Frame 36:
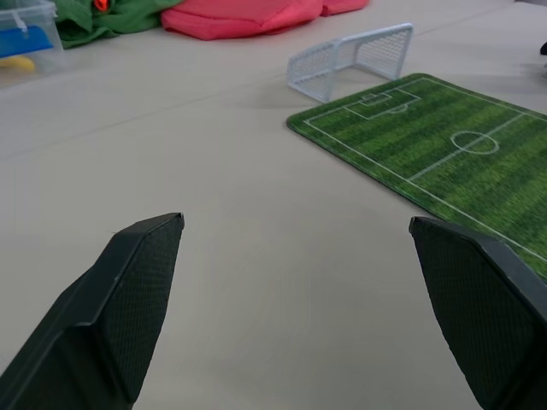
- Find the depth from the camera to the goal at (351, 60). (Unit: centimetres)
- 39.3 centimetres
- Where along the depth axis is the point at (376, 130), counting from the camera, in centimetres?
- 27.1 centimetres
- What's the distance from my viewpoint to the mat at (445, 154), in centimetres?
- 24.2 centimetres
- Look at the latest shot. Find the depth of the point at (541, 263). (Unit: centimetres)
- 16.3 centimetres
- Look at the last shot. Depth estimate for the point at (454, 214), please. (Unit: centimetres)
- 19.2 centimetres
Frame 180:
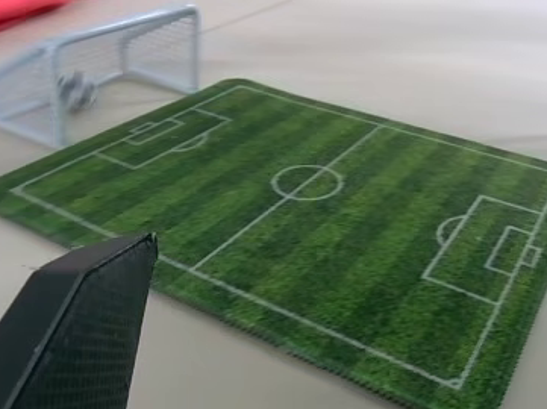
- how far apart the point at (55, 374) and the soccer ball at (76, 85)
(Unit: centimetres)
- 31.7 centimetres
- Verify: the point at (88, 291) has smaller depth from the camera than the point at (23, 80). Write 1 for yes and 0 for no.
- 1
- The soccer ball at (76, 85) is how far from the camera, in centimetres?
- 35.7 centimetres
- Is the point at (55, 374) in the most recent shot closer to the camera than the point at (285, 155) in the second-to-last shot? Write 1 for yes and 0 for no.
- 1
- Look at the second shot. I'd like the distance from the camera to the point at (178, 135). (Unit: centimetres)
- 32.9 centimetres
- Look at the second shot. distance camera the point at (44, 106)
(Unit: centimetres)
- 35.5 centimetres
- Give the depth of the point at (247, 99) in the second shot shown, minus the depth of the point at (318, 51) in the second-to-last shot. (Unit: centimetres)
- 7.7 centimetres
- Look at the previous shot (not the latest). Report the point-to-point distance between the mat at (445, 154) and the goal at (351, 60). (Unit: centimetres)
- 20.4 centimetres
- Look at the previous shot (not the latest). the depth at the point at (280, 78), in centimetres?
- 36.8 centimetres
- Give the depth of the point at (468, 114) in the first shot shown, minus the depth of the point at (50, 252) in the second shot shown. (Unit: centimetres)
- 5.5 centimetres
